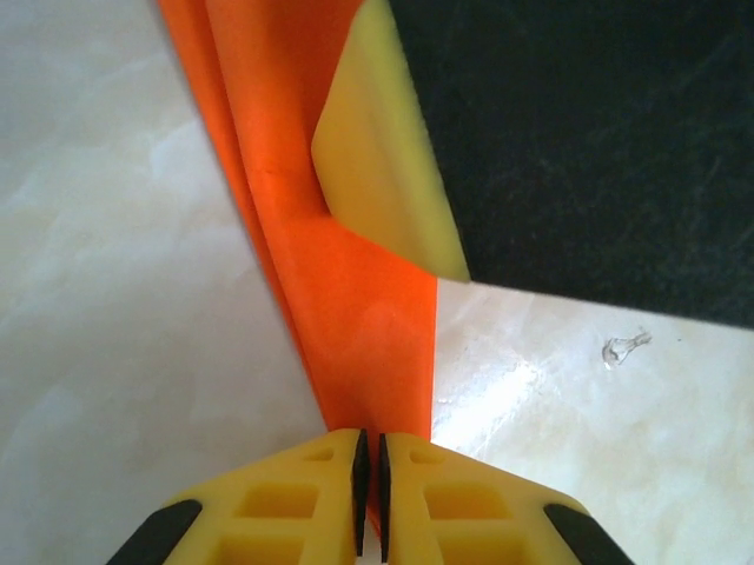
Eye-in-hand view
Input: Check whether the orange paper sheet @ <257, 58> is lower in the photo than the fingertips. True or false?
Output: False.
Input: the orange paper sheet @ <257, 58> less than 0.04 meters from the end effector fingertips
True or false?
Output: False.
